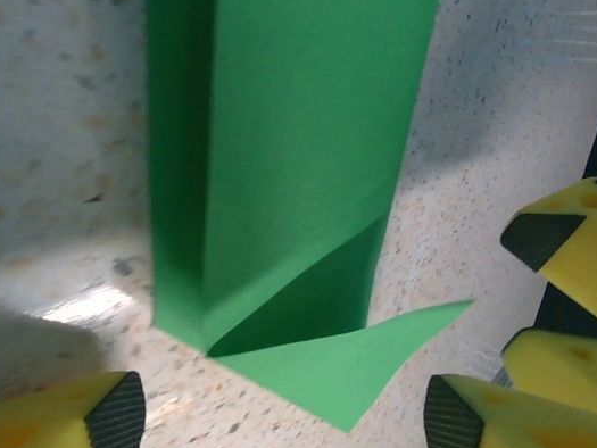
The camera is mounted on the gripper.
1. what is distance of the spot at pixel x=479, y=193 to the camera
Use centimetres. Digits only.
25.3
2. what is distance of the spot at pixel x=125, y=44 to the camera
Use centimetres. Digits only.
7.7
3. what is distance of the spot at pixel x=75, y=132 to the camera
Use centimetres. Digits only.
7.4
